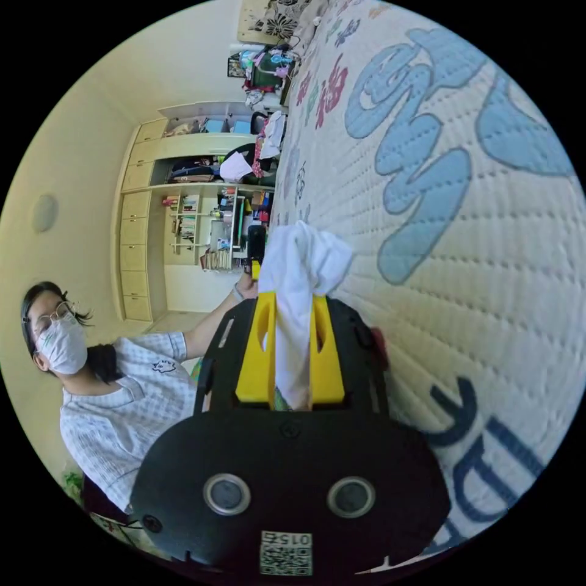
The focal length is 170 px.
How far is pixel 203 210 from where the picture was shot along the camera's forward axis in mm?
2085

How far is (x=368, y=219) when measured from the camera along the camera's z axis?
75 mm

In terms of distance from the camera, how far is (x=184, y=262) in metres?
2.26

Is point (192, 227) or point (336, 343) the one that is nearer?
point (336, 343)

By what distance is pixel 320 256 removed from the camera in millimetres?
107

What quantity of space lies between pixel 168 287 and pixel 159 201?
4.368 feet

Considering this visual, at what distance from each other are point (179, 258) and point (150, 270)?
19.53 inches

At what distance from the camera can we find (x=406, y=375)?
1.98 inches

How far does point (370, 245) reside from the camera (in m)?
0.07

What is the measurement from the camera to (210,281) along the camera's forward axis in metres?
2.45

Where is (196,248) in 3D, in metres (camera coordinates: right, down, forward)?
(-1.415, -0.706, 2.186)

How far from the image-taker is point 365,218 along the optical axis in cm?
7.8

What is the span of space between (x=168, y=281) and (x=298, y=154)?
9.413 feet

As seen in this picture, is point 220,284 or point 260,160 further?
point 220,284

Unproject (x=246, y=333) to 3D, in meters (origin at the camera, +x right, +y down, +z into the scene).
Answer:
(-0.024, 0.018, 0.084)

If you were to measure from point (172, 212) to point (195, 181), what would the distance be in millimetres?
687

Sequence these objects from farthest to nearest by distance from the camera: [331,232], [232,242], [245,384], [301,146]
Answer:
1. [232,242]
2. [301,146]
3. [331,232]
4. [245,384]

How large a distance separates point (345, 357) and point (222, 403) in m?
0.06

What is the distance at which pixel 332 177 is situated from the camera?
0.369 feet

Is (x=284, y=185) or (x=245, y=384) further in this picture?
(x=284, y=185)

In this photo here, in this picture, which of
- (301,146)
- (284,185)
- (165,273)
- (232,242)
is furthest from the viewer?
(165,273)

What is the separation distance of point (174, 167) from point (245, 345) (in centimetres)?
273.0

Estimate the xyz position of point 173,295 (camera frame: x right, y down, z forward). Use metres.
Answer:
(-1.953, -0.032, 2.379)
